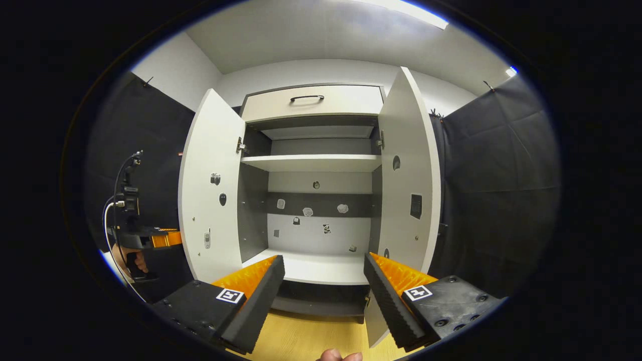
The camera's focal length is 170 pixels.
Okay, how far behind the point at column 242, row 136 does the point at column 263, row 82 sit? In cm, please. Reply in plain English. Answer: The distance from the camera to the point at column 263, row 82 minus the distance to the point at column 242, row 136 comes out to 62.4 centimeters.
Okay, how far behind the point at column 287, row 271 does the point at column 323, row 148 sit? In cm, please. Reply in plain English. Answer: The distance from the camera to the point at column 323, row 148 minus the distance to the point at column 287, row 271 comes out to 25.6 centimeters.
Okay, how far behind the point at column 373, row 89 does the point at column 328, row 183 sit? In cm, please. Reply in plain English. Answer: The distance from the camera to the point at column 328, row 183 minus the distance to the point at column 373, row 89 comes out to 29.4 centimeters.
